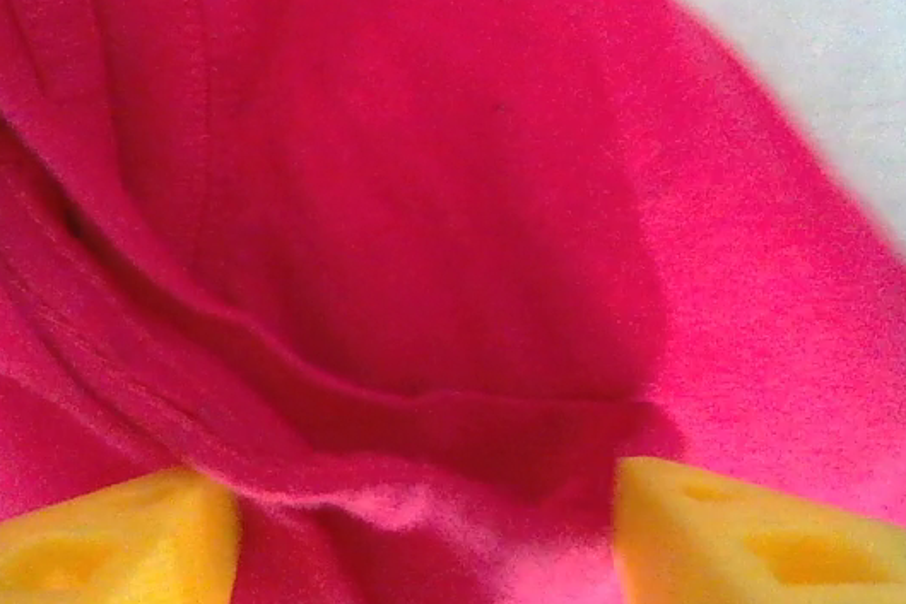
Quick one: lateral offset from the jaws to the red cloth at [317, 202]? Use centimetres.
Left by 1.9 cm.

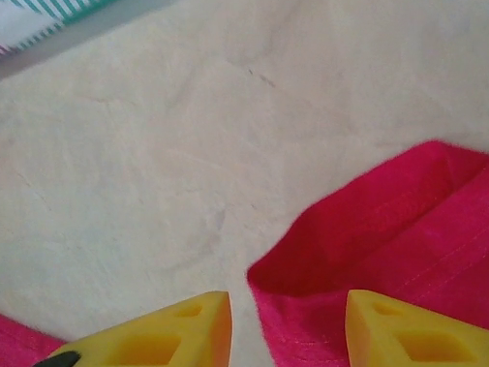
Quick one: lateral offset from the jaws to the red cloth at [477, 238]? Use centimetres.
Right by 6.1 cm.

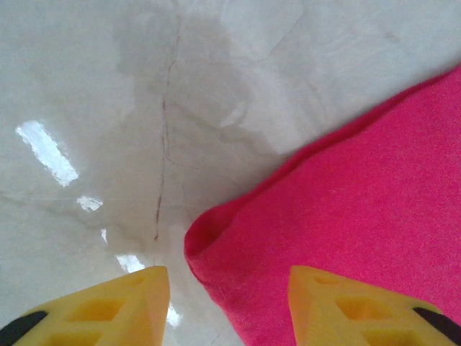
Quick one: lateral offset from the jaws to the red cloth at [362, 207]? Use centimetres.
Right by 5.2 cm.

